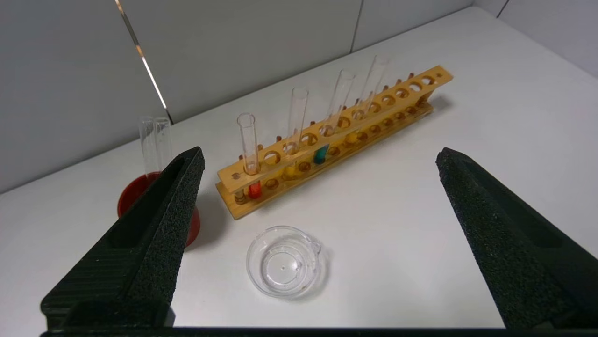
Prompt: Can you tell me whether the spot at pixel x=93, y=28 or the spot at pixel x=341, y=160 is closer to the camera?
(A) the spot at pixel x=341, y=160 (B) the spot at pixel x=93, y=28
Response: B

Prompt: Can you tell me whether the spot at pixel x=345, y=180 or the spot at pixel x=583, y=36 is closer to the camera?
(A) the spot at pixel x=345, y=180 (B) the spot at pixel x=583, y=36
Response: A

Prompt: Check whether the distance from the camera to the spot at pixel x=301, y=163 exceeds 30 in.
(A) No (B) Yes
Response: A

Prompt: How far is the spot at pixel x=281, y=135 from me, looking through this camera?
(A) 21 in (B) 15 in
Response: A

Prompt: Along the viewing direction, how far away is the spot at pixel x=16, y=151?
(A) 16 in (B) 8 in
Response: A

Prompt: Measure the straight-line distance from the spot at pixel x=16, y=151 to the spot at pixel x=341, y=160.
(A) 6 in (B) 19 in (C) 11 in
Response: B

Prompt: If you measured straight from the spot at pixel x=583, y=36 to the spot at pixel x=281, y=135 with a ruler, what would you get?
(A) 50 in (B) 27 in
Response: B

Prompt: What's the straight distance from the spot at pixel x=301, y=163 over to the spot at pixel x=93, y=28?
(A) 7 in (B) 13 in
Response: B

